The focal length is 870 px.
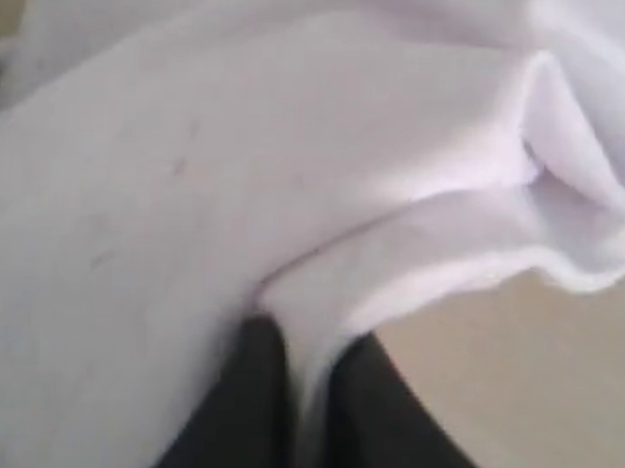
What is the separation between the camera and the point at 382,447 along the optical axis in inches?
3.35

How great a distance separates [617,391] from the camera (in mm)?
233

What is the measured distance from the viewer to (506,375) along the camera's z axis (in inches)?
9.37

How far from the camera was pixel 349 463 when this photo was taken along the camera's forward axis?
0.278 feet

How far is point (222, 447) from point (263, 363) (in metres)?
0.018

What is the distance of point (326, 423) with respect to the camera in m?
0.098

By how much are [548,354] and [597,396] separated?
0.63 inches

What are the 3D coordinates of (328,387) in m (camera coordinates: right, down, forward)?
(0.002, 0.017, 0.100)

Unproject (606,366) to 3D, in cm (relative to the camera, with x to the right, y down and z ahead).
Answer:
(7.7, 3.4, 23.4)

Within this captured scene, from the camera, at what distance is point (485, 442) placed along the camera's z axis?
239 millimetres

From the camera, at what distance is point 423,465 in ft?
0.270

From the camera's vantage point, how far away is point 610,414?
0.234 meters

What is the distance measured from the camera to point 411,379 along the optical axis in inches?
9.53

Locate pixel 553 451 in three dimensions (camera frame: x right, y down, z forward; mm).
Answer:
(63, 56, 236)
